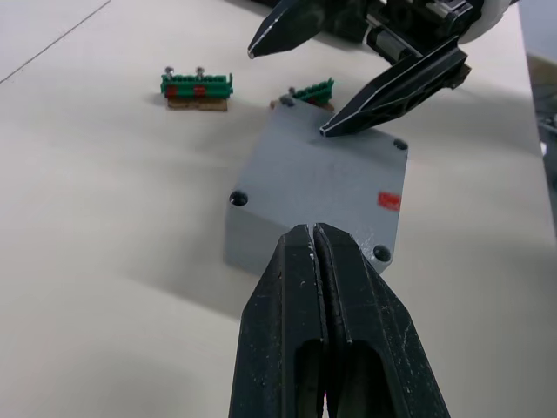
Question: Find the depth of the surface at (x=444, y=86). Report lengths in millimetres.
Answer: 168

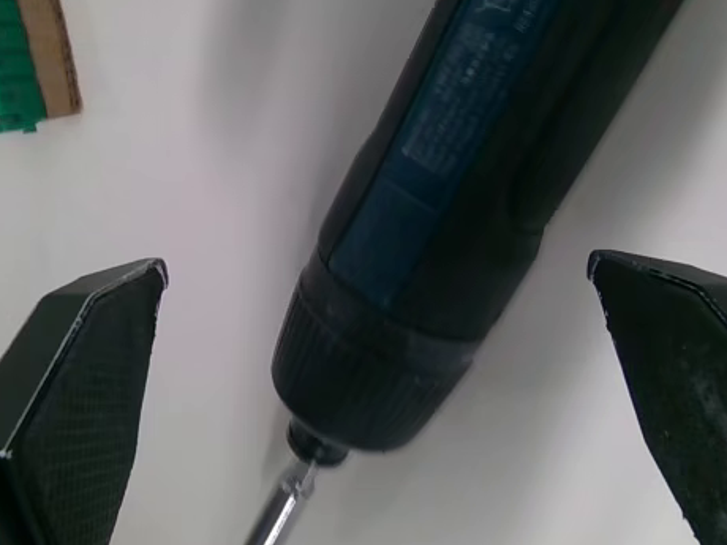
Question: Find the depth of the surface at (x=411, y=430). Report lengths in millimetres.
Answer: 123

